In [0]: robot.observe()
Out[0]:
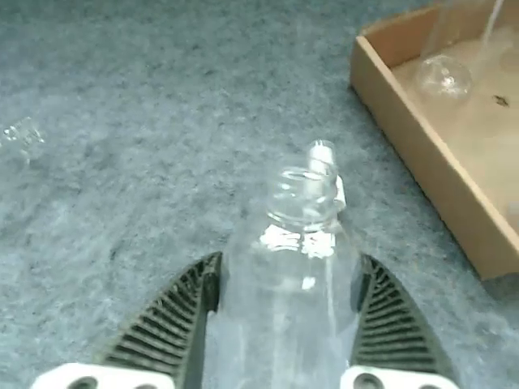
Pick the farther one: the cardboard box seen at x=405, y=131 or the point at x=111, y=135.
the point at x=111, y=135
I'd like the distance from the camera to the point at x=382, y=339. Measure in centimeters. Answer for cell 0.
8.7 cm
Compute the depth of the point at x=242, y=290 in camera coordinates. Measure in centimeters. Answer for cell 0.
11.2 cm
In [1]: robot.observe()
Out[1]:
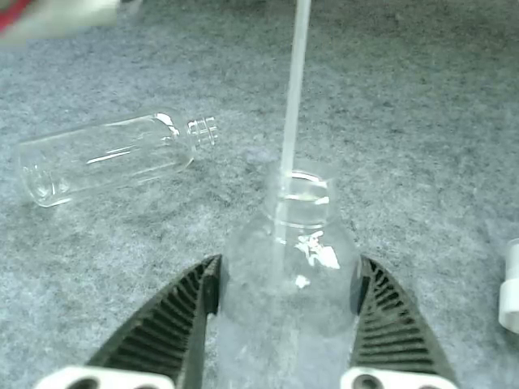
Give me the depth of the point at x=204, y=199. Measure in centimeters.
22.1 cm
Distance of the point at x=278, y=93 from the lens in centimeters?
27.7 cm
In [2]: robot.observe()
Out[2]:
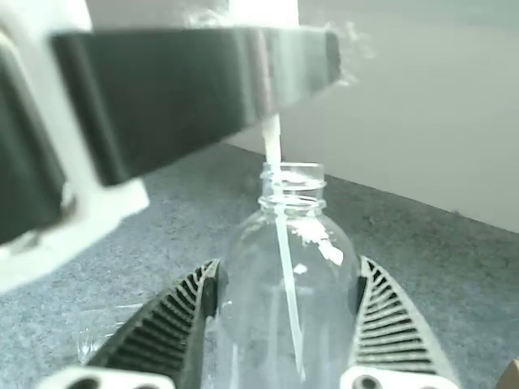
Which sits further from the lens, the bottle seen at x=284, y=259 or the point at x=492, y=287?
the point at x=492, y=287
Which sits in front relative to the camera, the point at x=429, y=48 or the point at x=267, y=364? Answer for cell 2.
the point at x=267, y=364
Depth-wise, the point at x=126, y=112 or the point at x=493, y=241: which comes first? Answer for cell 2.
the point at x=126, y=112
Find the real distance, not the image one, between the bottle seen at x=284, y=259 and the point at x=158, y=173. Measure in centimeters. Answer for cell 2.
43.5 cm
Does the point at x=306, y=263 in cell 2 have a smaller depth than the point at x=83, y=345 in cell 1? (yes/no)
yes
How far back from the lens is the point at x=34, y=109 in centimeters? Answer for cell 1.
28.3 cm
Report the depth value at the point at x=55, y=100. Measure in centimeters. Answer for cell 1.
28.8 cm
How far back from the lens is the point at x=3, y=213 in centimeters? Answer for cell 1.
22.3 cm
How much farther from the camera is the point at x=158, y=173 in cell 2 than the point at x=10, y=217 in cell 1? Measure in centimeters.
28.4 cm
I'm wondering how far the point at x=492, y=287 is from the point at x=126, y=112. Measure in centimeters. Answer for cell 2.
39.6 cm
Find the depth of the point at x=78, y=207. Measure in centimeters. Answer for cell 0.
23.1 cm
